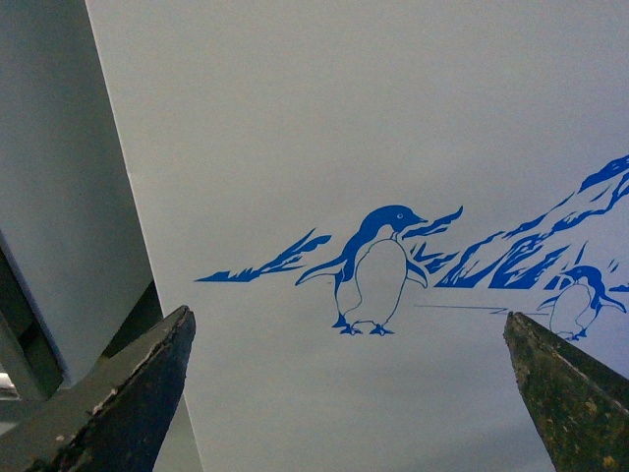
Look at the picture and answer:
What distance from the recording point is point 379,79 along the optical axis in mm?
224

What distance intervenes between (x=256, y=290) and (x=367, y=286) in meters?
0.086

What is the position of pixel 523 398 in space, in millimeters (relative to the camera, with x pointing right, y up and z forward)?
(49, -37, 92)

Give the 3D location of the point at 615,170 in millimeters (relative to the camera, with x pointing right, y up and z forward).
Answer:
(198, 47, 255)

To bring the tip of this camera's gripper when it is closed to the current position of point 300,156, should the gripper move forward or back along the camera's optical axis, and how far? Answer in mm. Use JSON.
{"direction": "forward", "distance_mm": 146}

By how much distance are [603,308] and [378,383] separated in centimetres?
19.2

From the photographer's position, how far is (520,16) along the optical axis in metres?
0.210

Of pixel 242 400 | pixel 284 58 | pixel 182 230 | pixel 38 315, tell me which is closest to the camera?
pixel 284 58

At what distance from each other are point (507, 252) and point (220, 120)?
219mm

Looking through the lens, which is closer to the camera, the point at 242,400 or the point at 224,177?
the point at 224,177

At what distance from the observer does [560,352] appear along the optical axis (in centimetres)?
8.1

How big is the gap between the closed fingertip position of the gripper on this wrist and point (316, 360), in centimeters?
24.9

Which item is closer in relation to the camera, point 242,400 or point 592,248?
point 592,248

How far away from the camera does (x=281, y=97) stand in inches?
9.07

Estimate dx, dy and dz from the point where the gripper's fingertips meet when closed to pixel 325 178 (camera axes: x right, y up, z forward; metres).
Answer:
(-0.001, 0.062, 0.152)

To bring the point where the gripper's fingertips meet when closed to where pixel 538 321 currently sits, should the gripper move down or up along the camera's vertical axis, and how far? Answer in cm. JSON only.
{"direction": "down", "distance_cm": 4.2}

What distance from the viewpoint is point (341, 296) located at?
302 mm

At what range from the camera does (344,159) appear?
0.247 metres

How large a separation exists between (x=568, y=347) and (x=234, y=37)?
0.704 ft

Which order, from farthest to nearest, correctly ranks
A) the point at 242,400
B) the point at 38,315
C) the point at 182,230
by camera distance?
1. the point at 38,315
2. the point at 242,400
3. the point at 182,230

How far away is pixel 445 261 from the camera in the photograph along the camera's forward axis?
0.945ft

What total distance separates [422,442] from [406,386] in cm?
7.4

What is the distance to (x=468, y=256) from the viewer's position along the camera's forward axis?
11.24 inches

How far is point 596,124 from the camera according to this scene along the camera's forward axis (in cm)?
23.5

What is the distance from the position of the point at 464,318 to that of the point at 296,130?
199mm

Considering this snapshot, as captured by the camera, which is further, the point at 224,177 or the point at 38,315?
the point at 38,315

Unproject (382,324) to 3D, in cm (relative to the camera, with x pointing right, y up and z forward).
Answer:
(5.5, -6.6, 31.4)
